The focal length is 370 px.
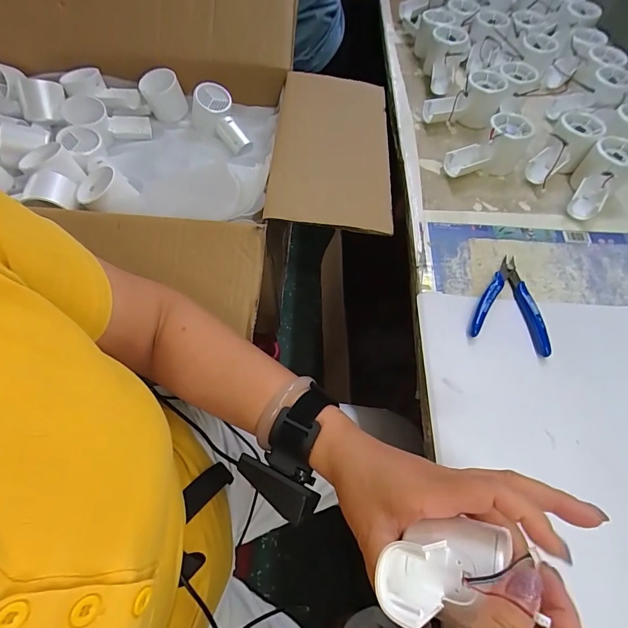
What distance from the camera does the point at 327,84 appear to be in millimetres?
584

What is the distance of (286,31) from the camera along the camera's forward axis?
65.3cm

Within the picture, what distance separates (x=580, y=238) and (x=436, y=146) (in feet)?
0.749

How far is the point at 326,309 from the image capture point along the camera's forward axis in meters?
1.069

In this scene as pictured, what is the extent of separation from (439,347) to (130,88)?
1.966 ft

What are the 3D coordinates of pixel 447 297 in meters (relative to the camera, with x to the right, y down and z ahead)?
(0.146, -0.018, 0.405)

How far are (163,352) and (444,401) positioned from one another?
25.9cm

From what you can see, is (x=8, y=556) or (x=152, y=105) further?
(x=152, y=105)

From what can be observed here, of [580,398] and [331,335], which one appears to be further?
[331,335]

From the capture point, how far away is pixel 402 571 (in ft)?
0.696

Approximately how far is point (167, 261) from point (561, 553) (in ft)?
1.359

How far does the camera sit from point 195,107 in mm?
564

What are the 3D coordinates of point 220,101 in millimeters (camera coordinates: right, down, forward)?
(-143, -326, 566)

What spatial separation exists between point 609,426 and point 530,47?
1.944 feet

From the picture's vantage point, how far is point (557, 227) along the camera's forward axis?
47.1cm

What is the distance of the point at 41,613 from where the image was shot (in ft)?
0.524

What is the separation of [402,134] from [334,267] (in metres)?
0.488

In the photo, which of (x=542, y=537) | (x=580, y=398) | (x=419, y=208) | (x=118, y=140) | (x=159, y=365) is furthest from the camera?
(x=118, y=140)

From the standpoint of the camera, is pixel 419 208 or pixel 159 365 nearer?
pixel 159 365

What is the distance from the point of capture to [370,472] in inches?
9.85

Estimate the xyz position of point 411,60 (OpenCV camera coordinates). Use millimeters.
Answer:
(178, -461, 672)

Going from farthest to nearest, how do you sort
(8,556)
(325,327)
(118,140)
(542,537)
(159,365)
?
(325,327) > (118,140) > (159,365) > (542,537) > (8,556)

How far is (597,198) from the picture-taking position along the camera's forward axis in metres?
0.477
